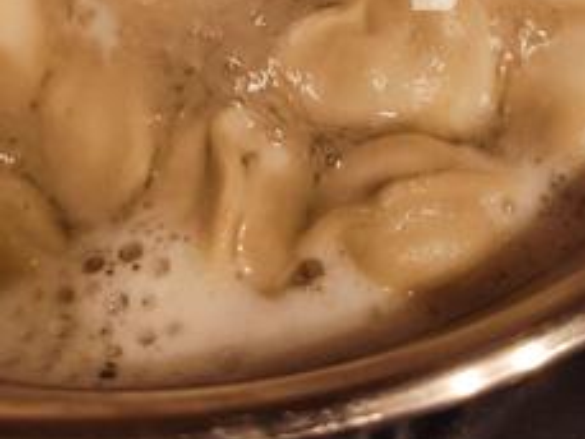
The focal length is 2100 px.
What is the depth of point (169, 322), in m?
0.443
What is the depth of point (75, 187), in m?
0.459
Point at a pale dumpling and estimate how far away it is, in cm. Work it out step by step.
Position in the image: (397, 62)
Edges: (277, 62), (496, 62)
Size in pixels = 496 - 277 = 219 px
Physical size ≈ 5.0 cm
Distance from the camera = focal length · physical size / size in pixels = 2100 · 5.0 / 219 = 47.9 cm
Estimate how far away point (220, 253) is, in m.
0.449
